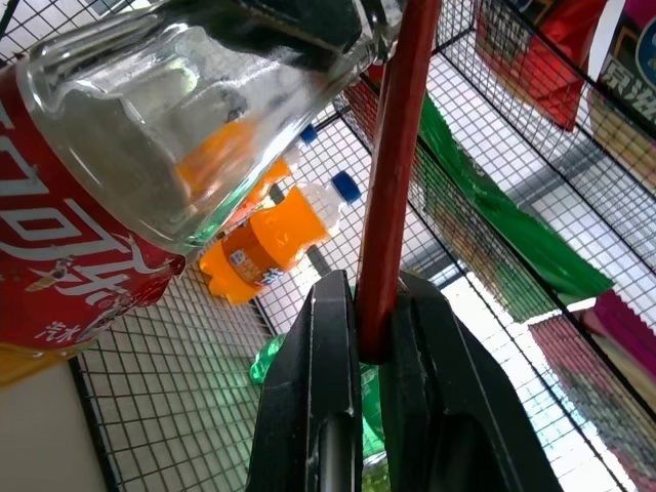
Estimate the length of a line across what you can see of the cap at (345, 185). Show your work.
True size ~ 2.9 cm
Edge pixels: (337, 173), (355, 200)
Size in pixels = sqrt((355 - 337)**2 + (200 - 173)**2) = 32 px
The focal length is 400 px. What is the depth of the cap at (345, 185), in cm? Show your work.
Depth = focal length * true size / size in pixels = 400 * 2.9 / 32 = 36.2 cm
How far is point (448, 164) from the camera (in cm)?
23.3
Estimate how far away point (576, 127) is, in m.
0.348
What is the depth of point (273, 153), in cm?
8.7
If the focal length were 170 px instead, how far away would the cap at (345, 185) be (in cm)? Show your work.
Depth = focal length * true size / size in pixels = 170 * 2.9 / 32 = 15.4 cm
